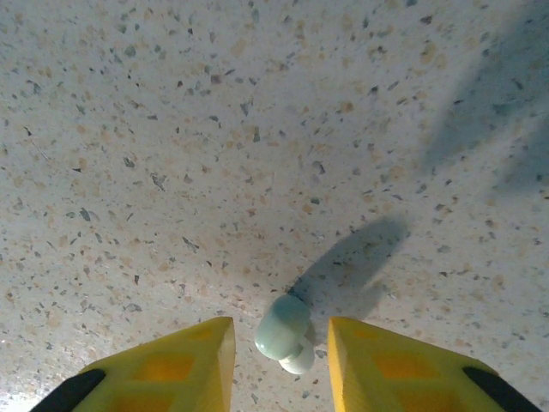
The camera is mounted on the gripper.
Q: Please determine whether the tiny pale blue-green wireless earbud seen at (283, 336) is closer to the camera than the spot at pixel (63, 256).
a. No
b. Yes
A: b.
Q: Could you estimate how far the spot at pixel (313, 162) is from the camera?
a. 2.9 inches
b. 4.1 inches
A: b.
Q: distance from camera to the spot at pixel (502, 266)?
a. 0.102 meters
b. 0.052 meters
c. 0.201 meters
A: a.
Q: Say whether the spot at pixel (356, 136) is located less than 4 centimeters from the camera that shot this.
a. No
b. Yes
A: a.
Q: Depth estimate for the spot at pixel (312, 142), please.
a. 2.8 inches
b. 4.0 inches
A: b.
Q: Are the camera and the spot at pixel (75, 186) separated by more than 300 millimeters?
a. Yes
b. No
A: b.
